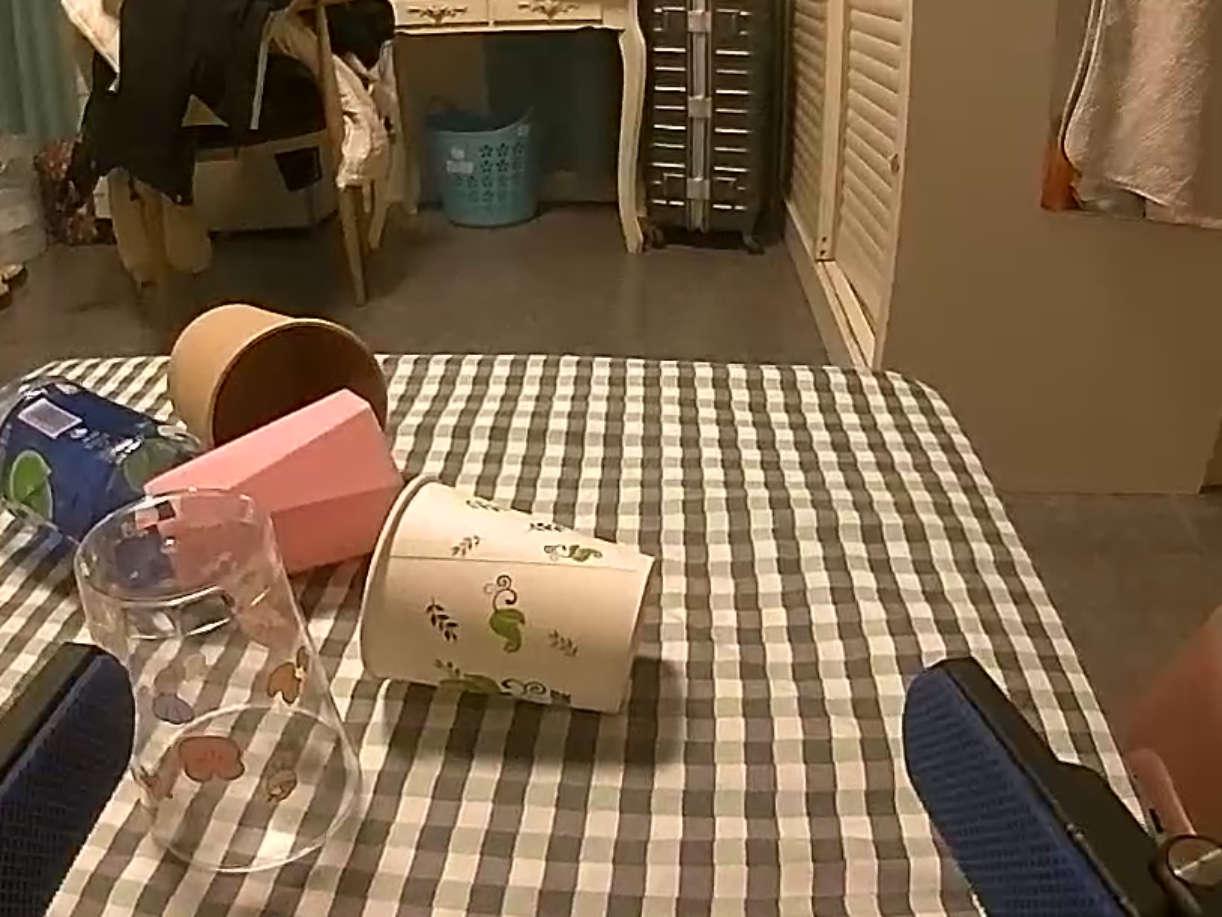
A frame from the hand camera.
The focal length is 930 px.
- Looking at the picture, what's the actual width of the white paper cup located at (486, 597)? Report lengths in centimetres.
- I'd put it at 6 centimeters.
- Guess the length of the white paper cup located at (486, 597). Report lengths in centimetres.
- About 8 centimeters, I think.
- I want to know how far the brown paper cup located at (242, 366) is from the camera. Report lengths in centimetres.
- It's 39 centimeters away.
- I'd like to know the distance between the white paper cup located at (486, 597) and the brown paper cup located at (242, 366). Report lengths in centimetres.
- Roughly 18 centimeters.
